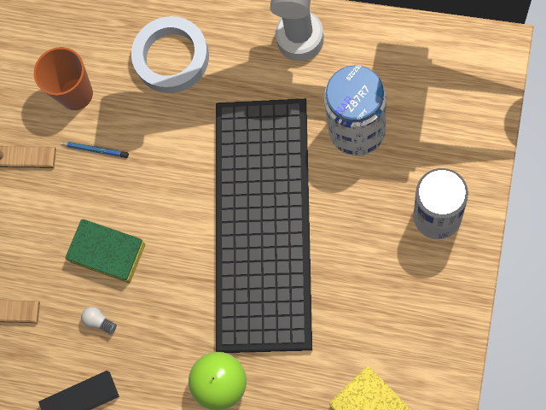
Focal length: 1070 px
<question>In this image, is the keyboard @ (263,227) over 0.6 m away from the camera?</question>
<answer>yes</answer>
<question>Depth-wise, which is further back, the can @ (439,203) or the cup @ (63,77)? Answer in a sentence.</question>
<answer>Depth comparison of the can @ (439,203) and the cup @ (63,77): the farther is the cup.</answer>
<question>Depth estimate for the spot at pixel (246,255), please. Round it. Answer in a sentence.</question>
<answer>In camera coordinates, the spot at pixel (246,255) has a depth of 1.5 m.</answer>
<question>Find the distance between the spot at pixel (341,404) and the camera. Round it. Answer in a sentence.</question>
<answer>The image puts the spot at pixel (341,404) at a depth of 1.4 m.</answer>
